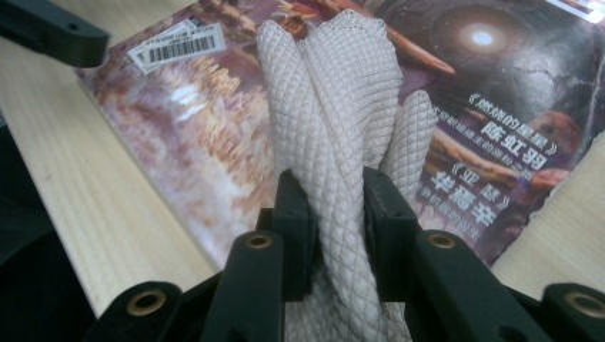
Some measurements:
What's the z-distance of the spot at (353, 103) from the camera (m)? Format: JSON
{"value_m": 0.089}
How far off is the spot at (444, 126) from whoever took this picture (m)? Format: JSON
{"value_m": 0.129}
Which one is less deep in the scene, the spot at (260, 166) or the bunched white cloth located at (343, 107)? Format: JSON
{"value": "bunched white cloth located at (343, 107)"}
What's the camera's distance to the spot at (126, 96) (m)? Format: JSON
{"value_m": 0.141}
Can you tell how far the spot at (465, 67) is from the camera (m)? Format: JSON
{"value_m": 0.142}
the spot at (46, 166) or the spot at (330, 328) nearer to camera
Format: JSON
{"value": "spot at (330, 328)"}
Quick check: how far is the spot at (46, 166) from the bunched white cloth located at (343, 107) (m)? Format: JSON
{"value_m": 0.131}
